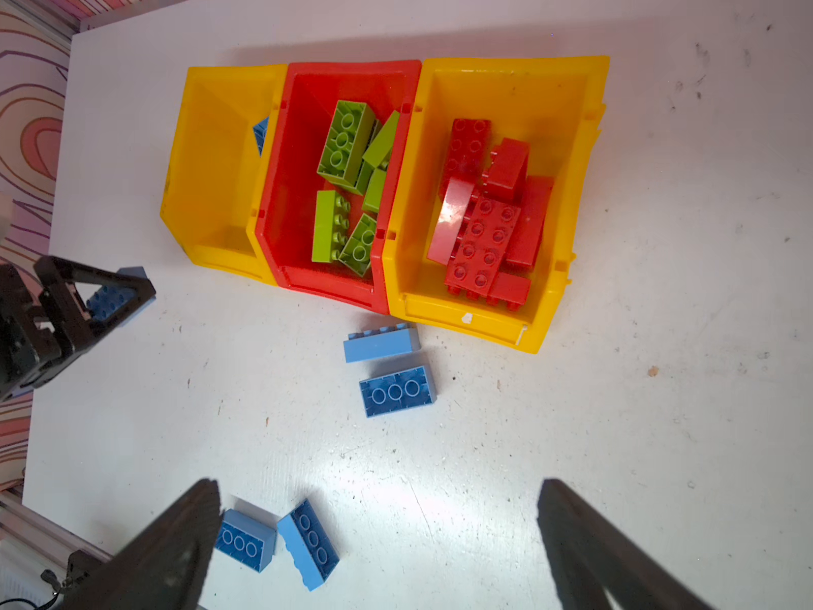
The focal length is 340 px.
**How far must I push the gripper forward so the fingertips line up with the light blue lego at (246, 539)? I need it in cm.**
Approximately 15.4 centimeters

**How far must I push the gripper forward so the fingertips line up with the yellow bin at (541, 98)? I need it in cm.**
Approximately 21.3 centimeters

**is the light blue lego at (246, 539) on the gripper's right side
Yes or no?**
No

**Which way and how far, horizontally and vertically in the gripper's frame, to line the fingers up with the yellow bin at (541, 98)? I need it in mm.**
Right by 120 millimeters; up by 100 millimeters

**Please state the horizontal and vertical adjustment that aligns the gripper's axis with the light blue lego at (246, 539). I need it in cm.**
Left by 13.1 centimeters; down by 27.7 centimeters

